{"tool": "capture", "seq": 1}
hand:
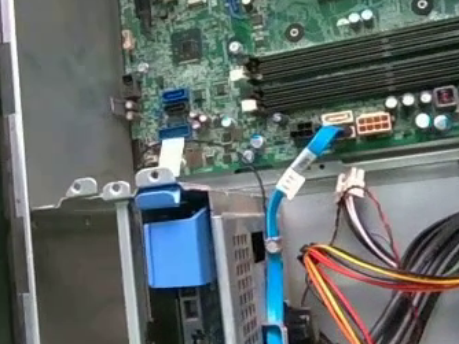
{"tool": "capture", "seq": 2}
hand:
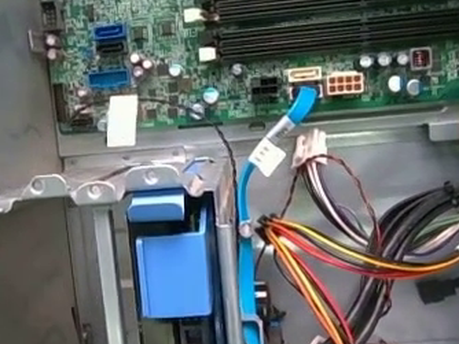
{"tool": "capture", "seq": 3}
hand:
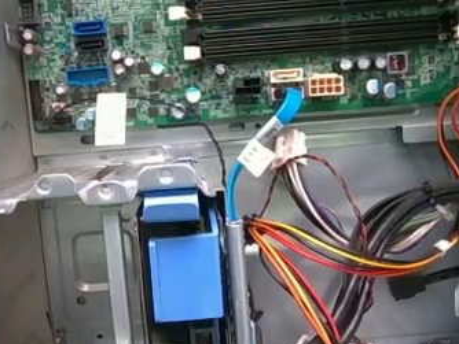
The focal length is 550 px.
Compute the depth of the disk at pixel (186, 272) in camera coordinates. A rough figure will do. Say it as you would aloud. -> one hundred sixty-four millimetres
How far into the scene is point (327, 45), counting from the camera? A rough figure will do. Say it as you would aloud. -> two hundred ninety-seven millimetres
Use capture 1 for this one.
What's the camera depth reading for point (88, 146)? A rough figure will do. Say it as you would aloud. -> three hundred twenty-nine millimetres
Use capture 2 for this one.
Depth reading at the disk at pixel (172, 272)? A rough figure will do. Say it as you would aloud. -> one hundred sixty-eight millimetres
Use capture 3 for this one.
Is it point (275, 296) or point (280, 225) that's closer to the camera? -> point (280, 225)
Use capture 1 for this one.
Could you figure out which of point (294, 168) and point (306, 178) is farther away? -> point (306, 178)
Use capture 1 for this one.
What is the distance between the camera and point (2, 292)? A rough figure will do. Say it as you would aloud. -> two hundred sixteen millimetres
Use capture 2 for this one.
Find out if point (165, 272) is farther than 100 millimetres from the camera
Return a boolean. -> true
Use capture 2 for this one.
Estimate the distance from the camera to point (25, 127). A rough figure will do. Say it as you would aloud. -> two hundred seventy-two millimetres
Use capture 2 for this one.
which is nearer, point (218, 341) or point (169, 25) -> point (218, 341)
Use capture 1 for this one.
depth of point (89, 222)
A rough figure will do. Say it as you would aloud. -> three hundred fourteen millimetres
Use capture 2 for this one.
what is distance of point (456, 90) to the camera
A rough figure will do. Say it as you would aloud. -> three hundred millimetres
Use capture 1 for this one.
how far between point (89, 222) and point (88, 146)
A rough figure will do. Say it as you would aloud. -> forty-eight millimetres
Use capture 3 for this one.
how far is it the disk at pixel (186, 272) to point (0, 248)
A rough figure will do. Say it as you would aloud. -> one hundred eighteen millimetres
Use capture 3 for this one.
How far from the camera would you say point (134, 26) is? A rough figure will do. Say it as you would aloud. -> two hundred ninety-three millimetres
